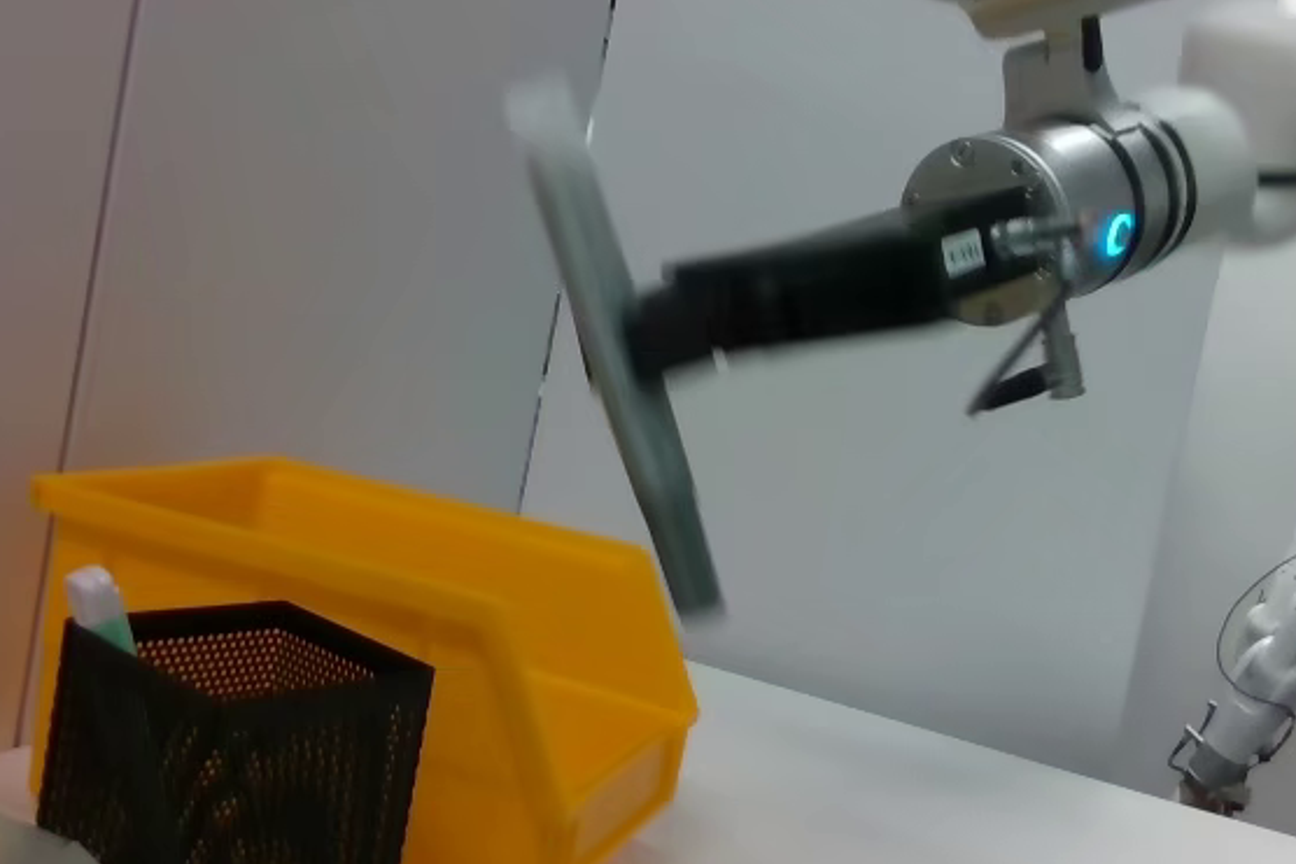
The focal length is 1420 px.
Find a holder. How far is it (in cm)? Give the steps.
Position in the image: (222, 776)
Edges: (47, 749), (412, 804)
Span in pixels = √((412 - 47)² + (804 - 749)²) = 369 px
Actual span ≈ 9.7 cm
Depth = focal length × actual span / span in pixels = 1420 × 9.7 / 369 = 37.3 cm
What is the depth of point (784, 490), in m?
0.904
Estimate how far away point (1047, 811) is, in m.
0.734
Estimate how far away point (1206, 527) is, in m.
2.530
